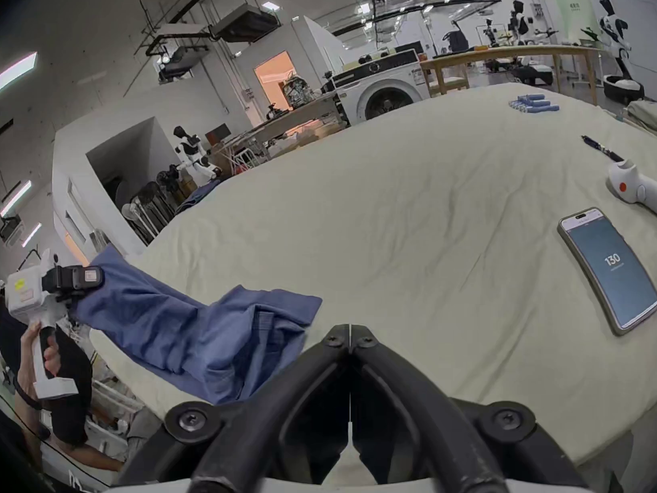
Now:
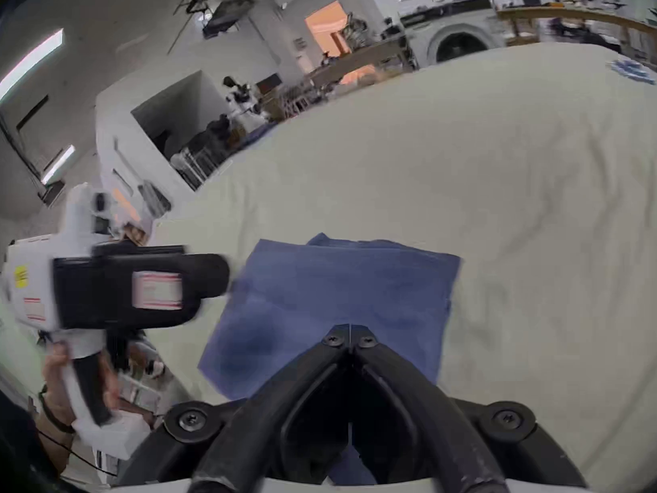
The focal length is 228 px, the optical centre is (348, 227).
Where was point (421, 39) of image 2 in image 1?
[351, 97]
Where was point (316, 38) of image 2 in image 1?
[264, 88]
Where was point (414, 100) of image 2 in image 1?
[327, 166]
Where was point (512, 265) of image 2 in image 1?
[356, 297]
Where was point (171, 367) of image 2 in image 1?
[139, 393]
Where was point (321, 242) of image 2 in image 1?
[242, 290]
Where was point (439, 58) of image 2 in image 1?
[368, 114]
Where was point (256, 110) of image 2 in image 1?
[204, 162]
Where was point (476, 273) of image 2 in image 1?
[332, 305]
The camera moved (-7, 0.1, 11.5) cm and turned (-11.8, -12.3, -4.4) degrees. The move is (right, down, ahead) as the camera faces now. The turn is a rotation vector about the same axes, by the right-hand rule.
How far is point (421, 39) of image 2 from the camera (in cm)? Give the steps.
Match in image 1: (351, 97)
Lens distortion: too large to triangulate
Depth ≈ 102.9 cm
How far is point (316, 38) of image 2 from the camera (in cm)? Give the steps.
Match in image 1: (264, 88)
Lens distortion: too large to triangulate
Depth ≈ 504.3 cm
